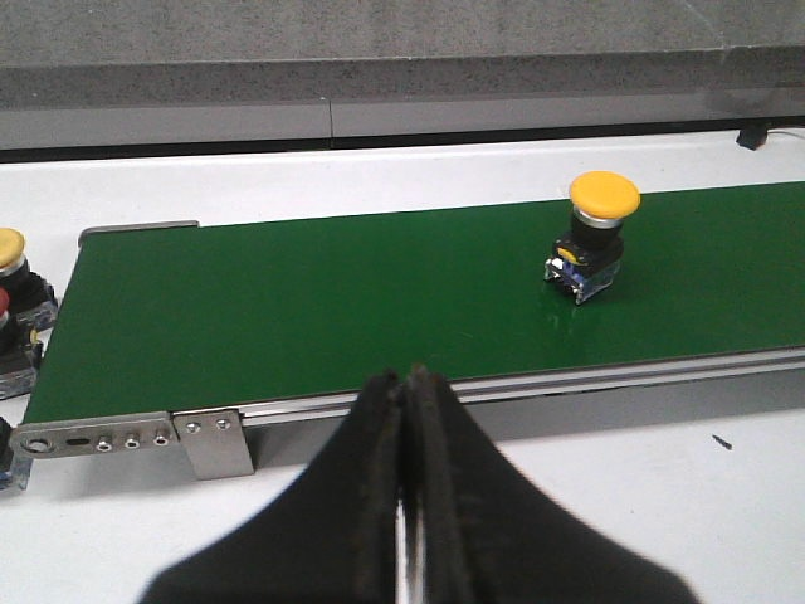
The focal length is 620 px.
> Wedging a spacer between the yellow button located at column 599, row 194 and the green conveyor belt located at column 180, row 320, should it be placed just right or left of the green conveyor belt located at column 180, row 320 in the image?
right
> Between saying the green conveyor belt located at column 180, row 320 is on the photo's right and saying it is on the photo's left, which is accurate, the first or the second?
the second
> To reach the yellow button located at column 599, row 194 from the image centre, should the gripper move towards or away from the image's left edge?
away from
